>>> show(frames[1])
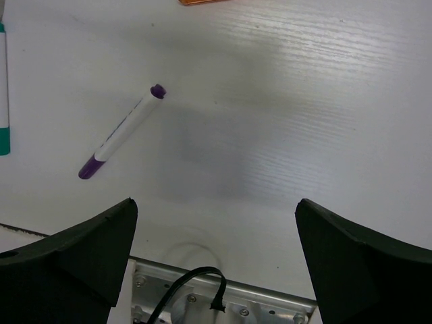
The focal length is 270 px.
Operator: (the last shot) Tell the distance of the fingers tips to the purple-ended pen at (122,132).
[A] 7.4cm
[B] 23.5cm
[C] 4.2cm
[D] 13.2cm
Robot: D
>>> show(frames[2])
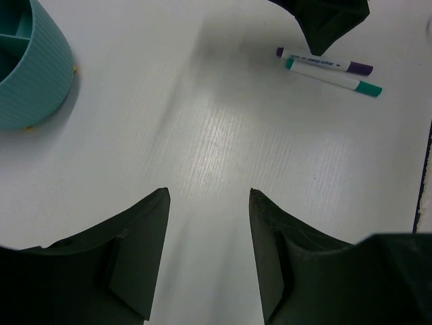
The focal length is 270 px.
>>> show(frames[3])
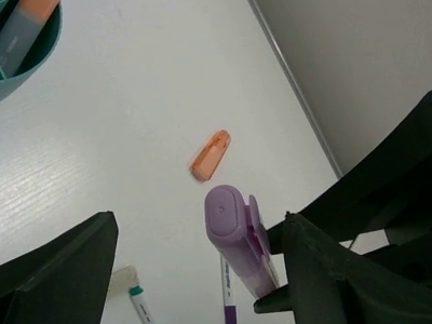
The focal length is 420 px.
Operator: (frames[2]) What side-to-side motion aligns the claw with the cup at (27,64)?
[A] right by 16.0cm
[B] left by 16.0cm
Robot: B
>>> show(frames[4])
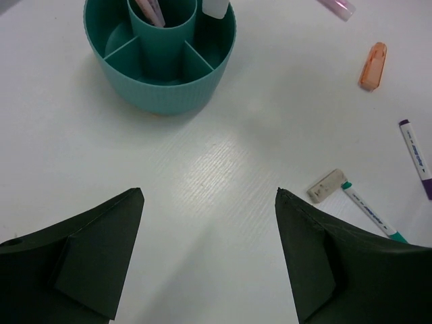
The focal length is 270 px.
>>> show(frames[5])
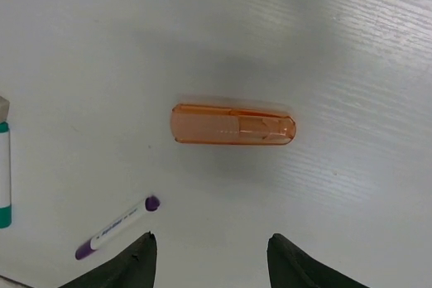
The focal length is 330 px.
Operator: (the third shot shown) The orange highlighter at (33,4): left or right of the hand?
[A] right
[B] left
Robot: B
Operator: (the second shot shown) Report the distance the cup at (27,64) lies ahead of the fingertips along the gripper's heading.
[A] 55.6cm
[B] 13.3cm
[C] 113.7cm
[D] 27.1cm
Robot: B
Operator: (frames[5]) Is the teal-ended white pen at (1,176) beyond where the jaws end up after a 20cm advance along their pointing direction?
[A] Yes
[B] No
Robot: B
